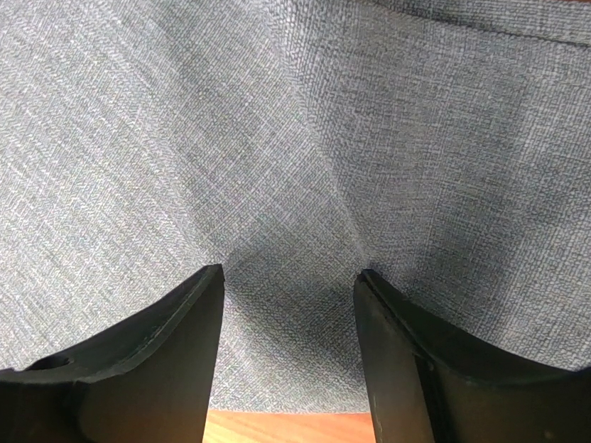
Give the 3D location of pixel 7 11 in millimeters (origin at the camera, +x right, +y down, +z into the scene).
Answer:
(-110, -80, 174)

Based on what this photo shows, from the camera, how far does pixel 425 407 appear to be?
0.07 meters

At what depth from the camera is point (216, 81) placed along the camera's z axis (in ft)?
0.50

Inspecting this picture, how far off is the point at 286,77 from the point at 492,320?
0.10m

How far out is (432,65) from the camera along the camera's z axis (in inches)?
5.04

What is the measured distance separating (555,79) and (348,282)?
83 millimetres

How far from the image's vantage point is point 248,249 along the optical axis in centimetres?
16.2

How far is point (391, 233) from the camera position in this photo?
144mm

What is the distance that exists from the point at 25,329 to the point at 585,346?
226 mm

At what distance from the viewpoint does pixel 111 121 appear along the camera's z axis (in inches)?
6.66

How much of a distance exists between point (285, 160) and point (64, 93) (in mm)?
93

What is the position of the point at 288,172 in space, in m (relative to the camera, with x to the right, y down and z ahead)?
(-0.002, -0.016, 0.151)

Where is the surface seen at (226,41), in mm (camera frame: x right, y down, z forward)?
(-22, -58, 147)

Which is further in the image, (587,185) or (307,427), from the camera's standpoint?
(307,427)

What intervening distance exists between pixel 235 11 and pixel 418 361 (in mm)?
118

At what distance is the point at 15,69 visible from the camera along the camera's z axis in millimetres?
179

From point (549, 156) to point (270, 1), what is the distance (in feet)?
0.30

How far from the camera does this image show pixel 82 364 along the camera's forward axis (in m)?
0.07

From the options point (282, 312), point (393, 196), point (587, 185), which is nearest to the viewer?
point (587, 185)

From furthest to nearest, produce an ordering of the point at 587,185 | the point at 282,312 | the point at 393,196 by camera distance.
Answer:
the point at 282,312
the point at 393,196
the point at 587,185

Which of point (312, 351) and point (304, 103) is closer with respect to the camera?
point (304, 103)

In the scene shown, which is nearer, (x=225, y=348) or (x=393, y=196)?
(x=393, y=196)

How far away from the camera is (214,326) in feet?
0.44
